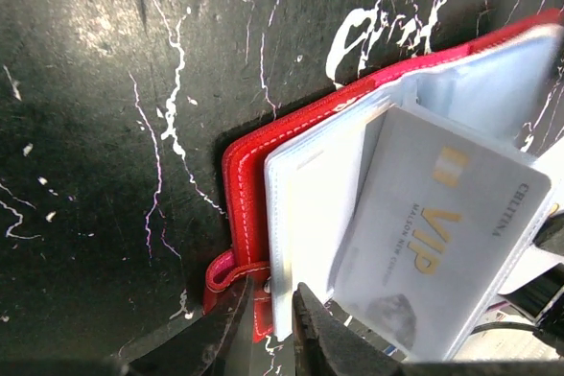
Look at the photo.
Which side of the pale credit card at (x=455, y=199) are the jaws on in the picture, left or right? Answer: left
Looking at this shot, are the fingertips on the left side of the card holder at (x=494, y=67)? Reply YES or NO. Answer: YES
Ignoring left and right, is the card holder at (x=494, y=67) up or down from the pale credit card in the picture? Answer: up
